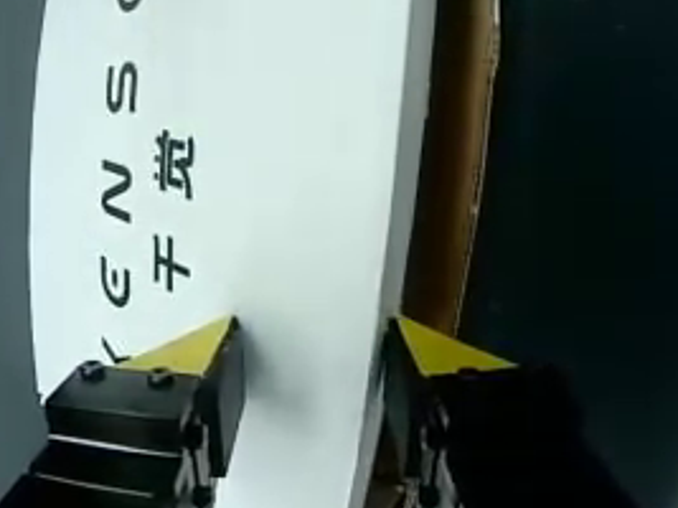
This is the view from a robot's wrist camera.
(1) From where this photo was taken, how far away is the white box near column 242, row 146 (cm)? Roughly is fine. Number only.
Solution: 11
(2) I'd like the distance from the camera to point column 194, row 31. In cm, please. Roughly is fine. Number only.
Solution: 12
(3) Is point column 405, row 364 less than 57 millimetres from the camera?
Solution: no
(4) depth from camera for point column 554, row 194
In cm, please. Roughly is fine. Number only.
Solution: 14
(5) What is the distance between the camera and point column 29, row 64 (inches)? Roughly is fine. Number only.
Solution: 9
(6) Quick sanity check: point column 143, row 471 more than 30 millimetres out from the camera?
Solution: yes
